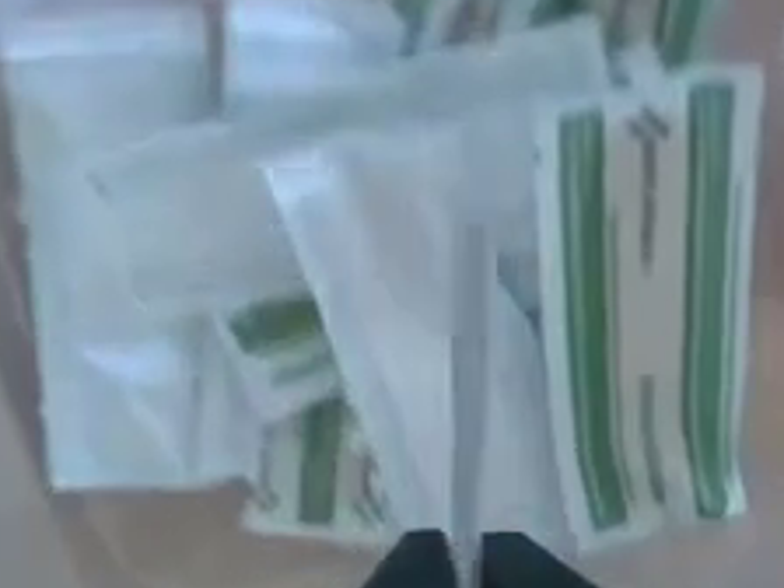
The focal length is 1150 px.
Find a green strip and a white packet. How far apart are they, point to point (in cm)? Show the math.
Green strip: pixel (271, 323), depth ≈ 20.5 cm
White packet: pixel (194, 229), depth ≈ 20.2 cm
Gap in the image plane ≈ 2.1 cm
Depth gap = 20.5 - 20.2 = 0.3 cm
Straight-line distance = √(gap in the image plane² + depth gap²) = √(2.1² + 0.3²) = 2.1 cm
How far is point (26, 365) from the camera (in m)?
0.232
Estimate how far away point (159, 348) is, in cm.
21.3
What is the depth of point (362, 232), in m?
0.195
